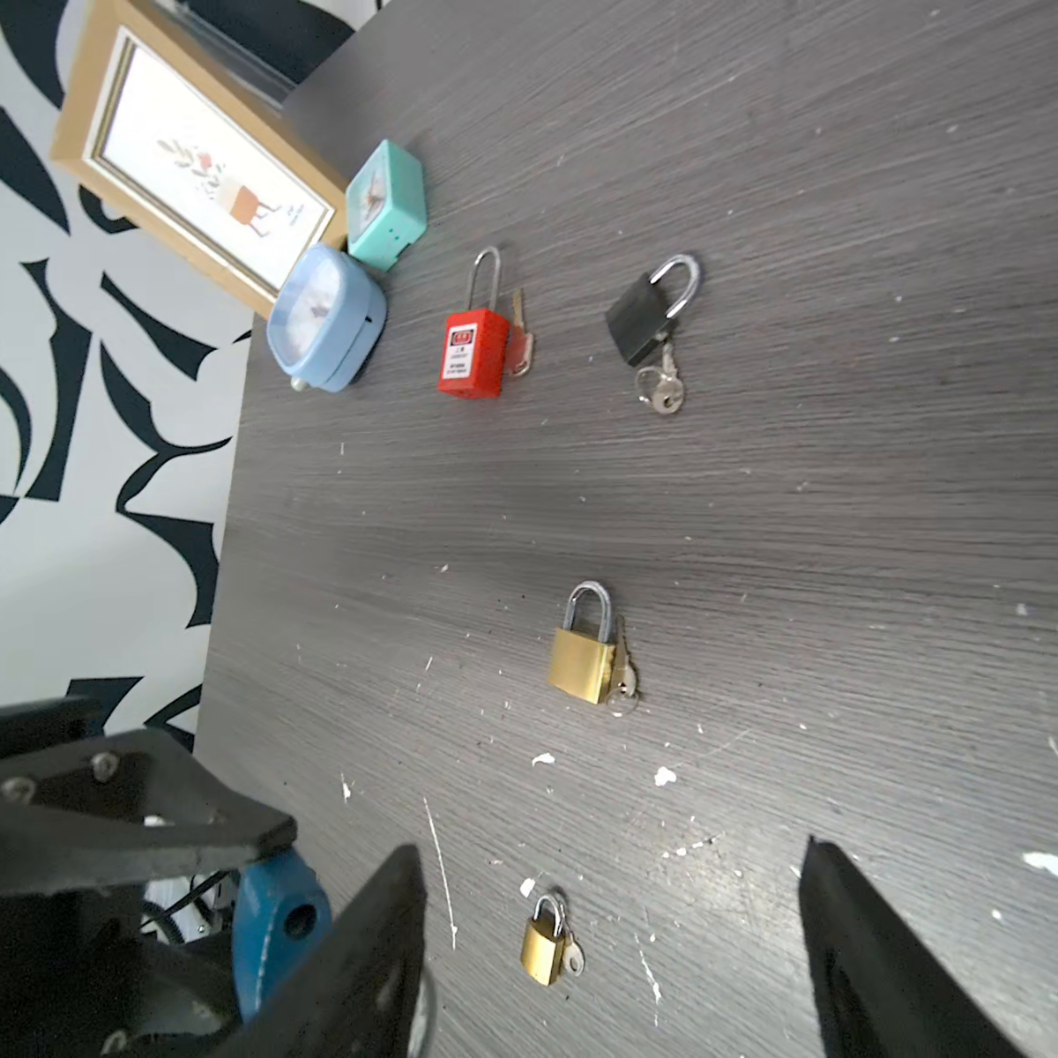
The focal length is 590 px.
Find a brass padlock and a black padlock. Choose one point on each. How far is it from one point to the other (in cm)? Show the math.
Brass padlock: pixel (580, 663), depth ≈ 28.5 cm
Black padlock: pixel (639, 317), depth ≈ 28.3 cm
Offset across the image ≈ 15.8 cm
Depth offset = 28.5 - 28.3 = 0.2 cm
Straight-line distance = √(offset across the image² + depth offset²) = √(15.8² + 0.2²) = 15.8 cm
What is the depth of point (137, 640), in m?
0.642
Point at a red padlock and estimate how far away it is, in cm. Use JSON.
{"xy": [474, 346], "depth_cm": 35.0}
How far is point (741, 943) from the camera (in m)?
0.229
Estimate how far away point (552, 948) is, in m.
0.278
